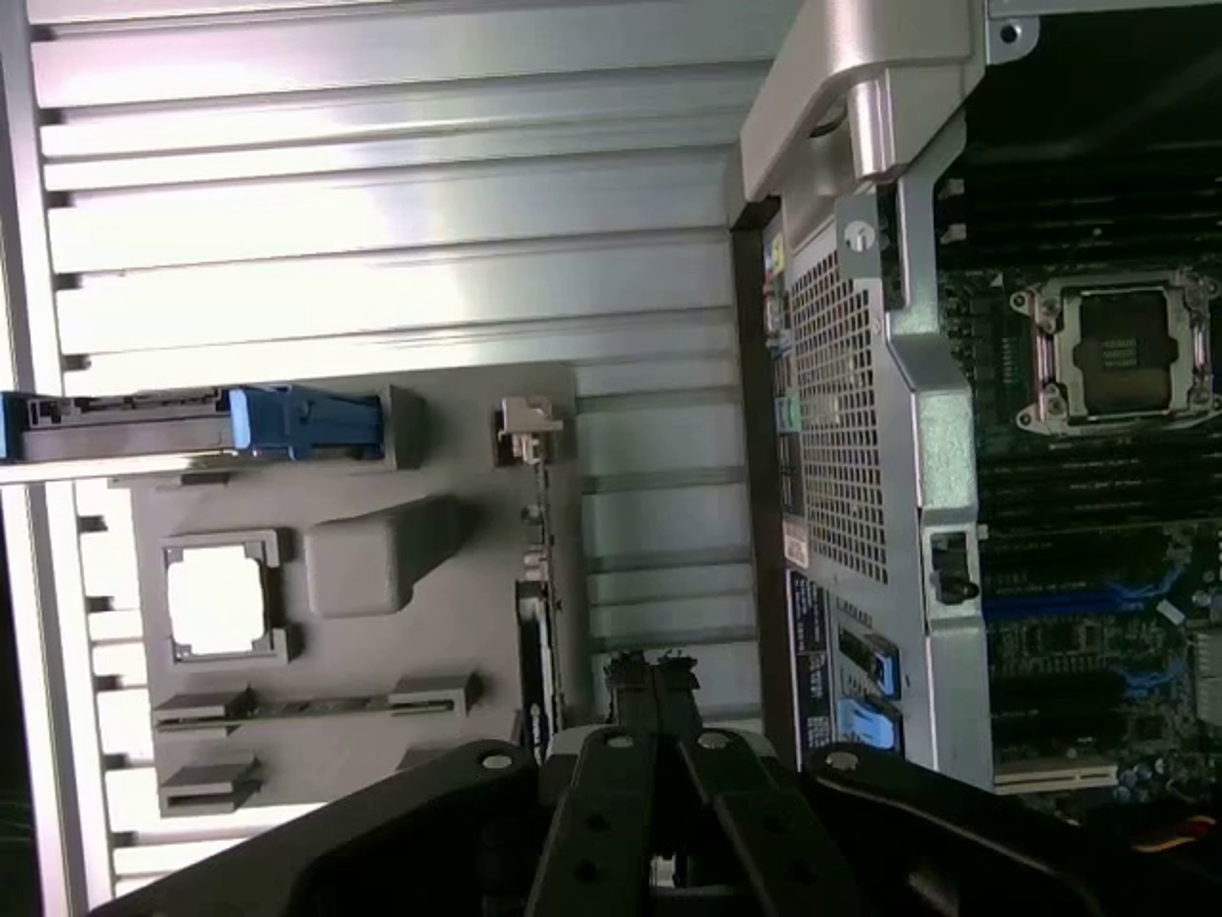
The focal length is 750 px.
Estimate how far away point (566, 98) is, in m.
0.361
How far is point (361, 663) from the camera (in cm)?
36.4
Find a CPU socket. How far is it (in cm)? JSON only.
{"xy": [1121, 339], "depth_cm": 34.9}
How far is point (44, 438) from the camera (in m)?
0.214
